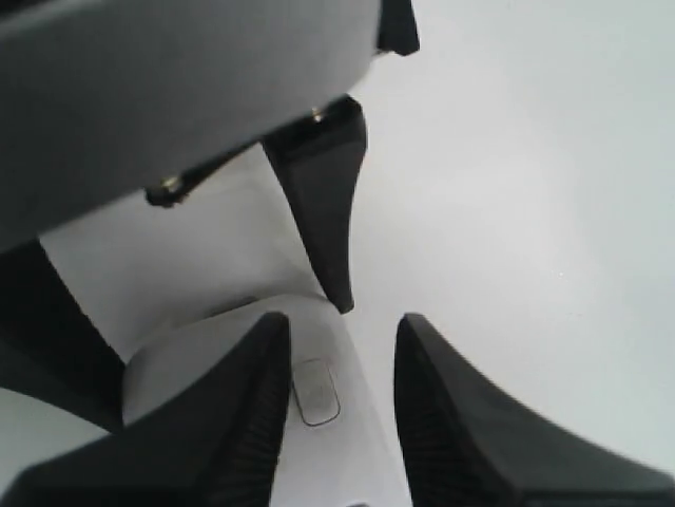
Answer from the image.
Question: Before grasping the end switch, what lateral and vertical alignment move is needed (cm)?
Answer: Left: 0.7 centimetres, then down: 2.6 centimetres.

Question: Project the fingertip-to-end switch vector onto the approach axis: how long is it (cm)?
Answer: About 2.9 centimetres.

